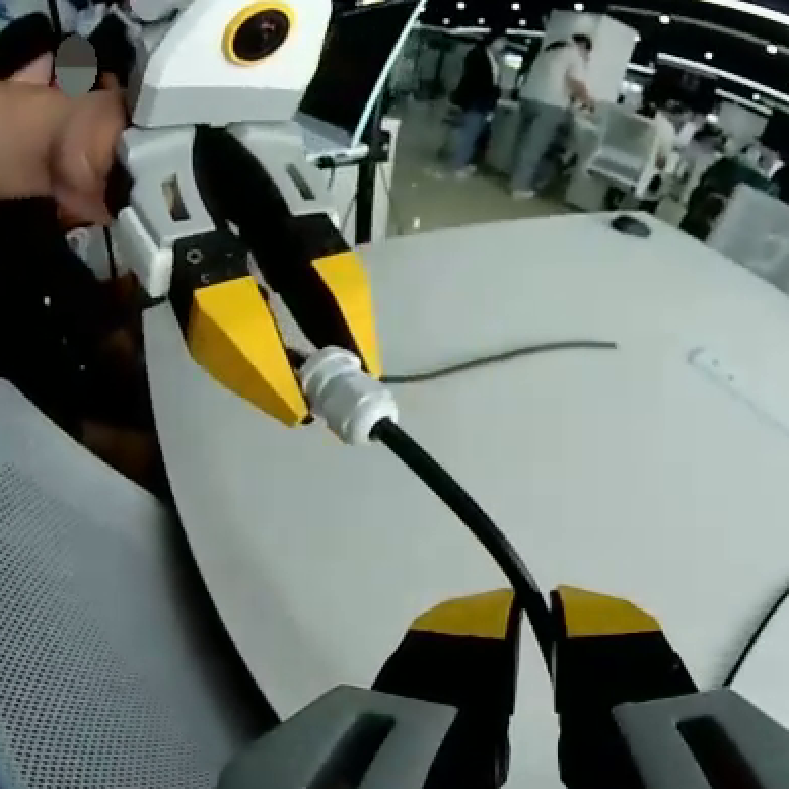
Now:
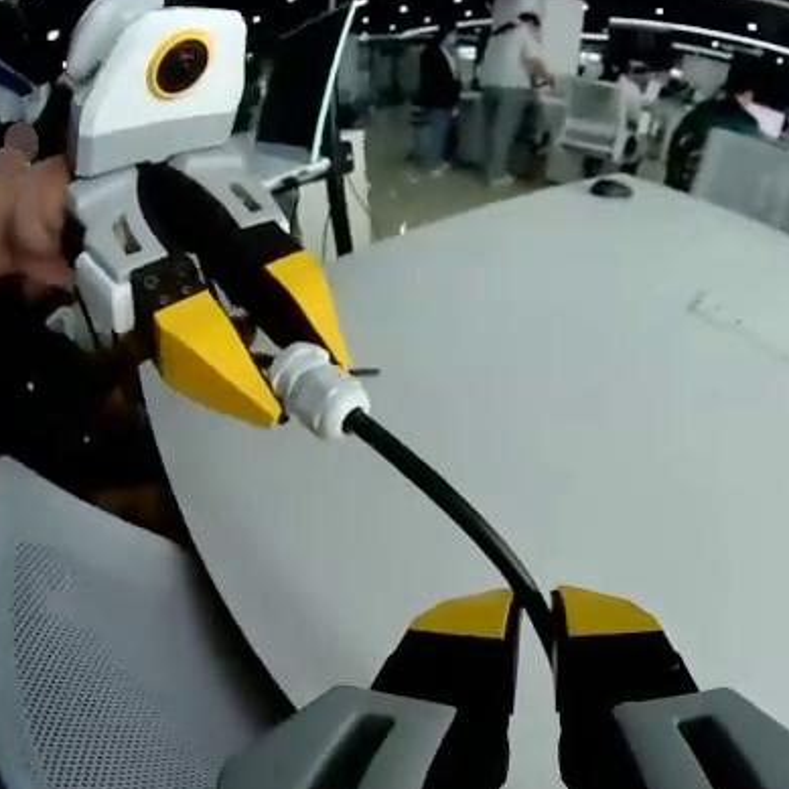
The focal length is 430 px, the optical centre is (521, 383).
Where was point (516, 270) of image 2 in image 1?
[528, 291]
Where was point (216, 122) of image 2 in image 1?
[283, 98]
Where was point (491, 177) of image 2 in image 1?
[514, 188]
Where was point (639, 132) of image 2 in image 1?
[666, 171]
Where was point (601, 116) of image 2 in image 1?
[632, 149]
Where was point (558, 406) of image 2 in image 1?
[550, 432]
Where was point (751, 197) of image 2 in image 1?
[764, 257]
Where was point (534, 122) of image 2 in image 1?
[565, 142]
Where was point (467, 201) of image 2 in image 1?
[490, 211]
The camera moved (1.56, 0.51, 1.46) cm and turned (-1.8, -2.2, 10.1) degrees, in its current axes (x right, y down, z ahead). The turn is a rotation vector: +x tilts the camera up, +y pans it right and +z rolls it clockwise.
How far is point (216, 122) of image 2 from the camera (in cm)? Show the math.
Same point in image 1: (283, 98)
Lens distortion: too large to triangulate
Depth by eye ≈ 12.4 cm
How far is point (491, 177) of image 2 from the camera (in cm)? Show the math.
Same point in image 1: (514, 188)
Lens distortion: too large to triangulate
Depth by eye ≈ 340.2 cm
